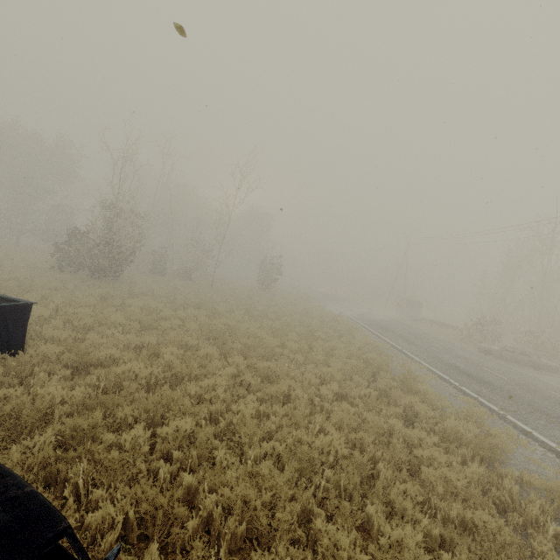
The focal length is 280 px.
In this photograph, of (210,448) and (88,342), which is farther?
(88,342)

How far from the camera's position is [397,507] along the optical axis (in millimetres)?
4242

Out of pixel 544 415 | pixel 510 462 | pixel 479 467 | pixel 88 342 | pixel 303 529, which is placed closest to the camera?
pixel 303 529

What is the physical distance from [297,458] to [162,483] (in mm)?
2203

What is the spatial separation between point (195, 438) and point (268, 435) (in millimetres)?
1641

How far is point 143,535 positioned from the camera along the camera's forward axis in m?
3.54

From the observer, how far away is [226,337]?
10797 millimetres

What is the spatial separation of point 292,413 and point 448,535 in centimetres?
358

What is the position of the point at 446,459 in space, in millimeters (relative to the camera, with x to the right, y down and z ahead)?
(3304, 3565, 5551)

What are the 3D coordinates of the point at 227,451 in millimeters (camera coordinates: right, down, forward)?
(-968, 3129, 5121)

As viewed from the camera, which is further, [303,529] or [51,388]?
[51,388]

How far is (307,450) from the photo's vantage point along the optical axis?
16.0 feet

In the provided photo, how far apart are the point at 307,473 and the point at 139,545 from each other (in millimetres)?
2692

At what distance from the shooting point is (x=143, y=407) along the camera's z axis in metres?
5.34

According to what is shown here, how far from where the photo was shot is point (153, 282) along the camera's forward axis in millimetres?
22641

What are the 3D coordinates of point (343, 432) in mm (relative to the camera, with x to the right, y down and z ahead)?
(1389, 3342, 6129)

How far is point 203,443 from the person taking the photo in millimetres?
4859

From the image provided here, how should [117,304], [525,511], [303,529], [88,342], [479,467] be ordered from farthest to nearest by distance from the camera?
[117,304] → [88,342] → [479,467] → [525,511] → [303,529]

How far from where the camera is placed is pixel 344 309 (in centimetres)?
3175

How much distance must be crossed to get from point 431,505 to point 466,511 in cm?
52

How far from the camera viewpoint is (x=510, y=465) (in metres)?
6.39

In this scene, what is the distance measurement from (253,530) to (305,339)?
10.2 m

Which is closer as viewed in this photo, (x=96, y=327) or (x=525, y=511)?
(x=525, y=511)
